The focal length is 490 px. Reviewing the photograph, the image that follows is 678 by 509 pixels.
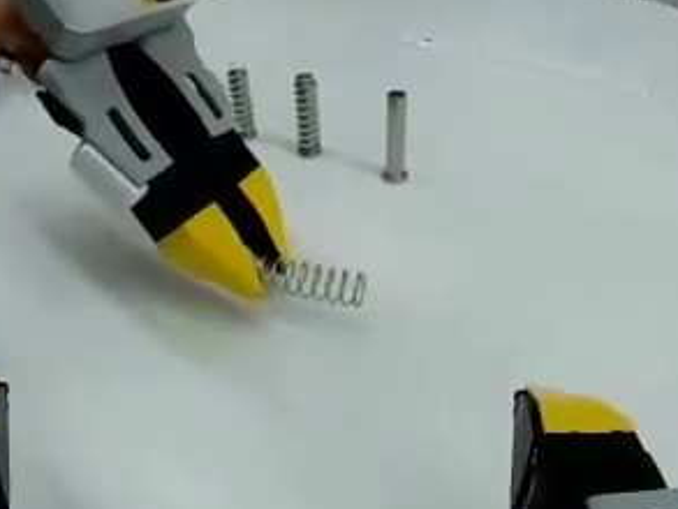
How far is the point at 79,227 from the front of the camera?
0.917 feet

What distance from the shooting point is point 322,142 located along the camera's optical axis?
0.351 meters

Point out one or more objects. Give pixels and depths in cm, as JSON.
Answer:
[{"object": "bare pin", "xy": [394, 137], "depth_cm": 29.2}]

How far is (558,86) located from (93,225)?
0.424m

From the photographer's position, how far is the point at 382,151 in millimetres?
340

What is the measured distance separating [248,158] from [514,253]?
0.494ft

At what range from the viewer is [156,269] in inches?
9.96

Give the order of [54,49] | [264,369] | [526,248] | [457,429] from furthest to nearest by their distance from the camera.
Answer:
[526,248], [264,369], [457,429], [54,49]

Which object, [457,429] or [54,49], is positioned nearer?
[54,49]

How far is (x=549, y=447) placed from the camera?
7.5cm

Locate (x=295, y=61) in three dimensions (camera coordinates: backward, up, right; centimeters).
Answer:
(-48.3, 20.1, -4.2)

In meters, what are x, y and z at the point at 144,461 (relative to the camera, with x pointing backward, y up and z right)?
(-0.171, -0.084, -0.072)

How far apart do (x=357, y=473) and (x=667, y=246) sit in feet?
0.742

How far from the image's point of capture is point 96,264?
0.838 ft

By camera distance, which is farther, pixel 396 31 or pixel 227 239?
pixel 396 31

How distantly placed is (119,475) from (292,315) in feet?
0.352

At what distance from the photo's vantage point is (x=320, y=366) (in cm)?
20.9

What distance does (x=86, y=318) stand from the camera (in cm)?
22.6
